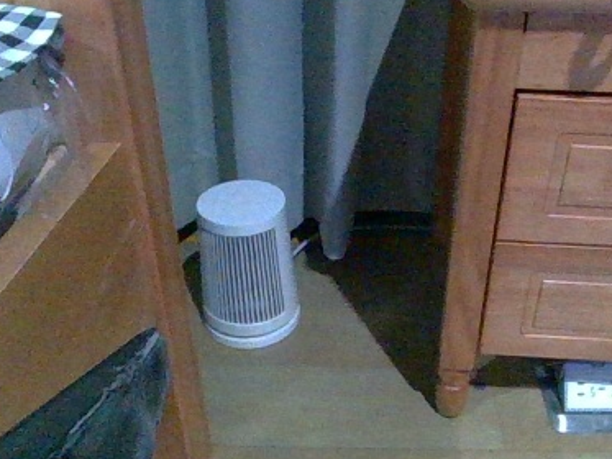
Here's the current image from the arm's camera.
Input: How long does the small white ribbed bin near (250, 302) measure from end to end? Tell me briefly.
Output: Around 8.9 inches long.
